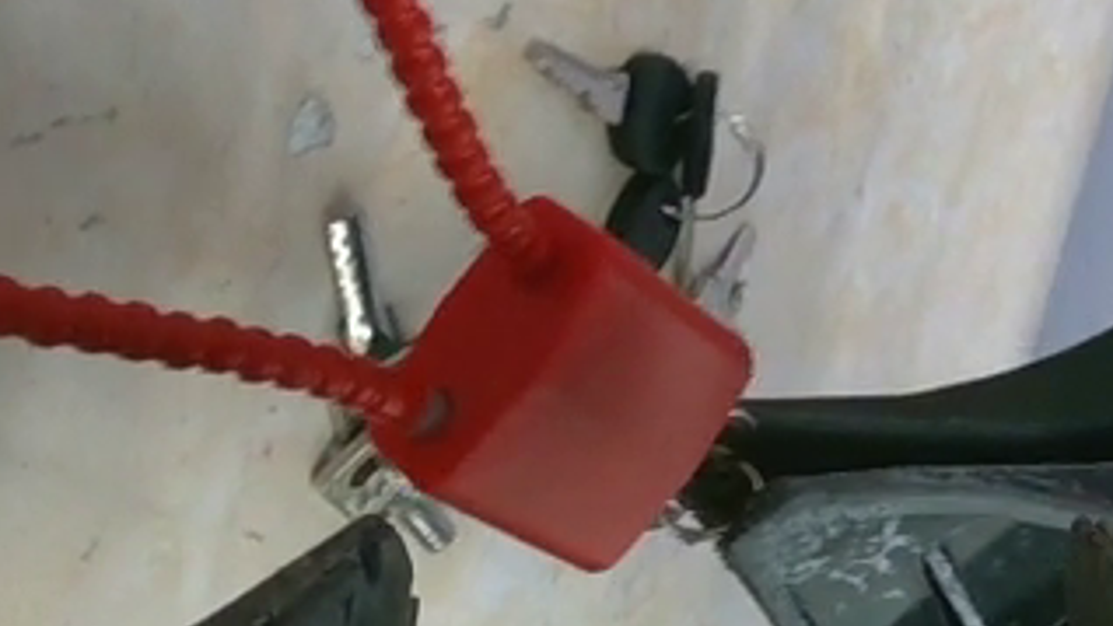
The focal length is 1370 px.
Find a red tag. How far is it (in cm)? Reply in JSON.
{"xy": [586, 389], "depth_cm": 14.3}
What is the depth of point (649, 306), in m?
0.142
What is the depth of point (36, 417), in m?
0.154
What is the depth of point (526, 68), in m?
0.223
